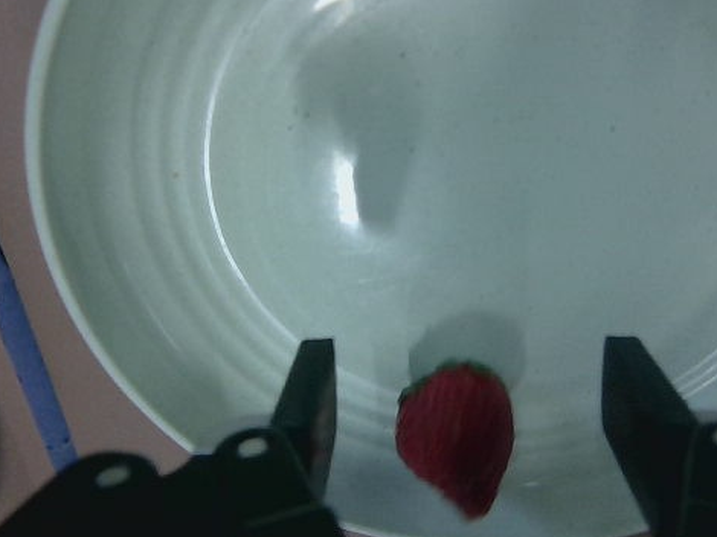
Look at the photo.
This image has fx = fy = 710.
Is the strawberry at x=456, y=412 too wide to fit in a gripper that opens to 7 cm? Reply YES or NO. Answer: NO
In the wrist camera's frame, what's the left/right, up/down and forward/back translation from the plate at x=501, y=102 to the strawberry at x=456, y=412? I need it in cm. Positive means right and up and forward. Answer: [-0.8, -7.5, 2.5]
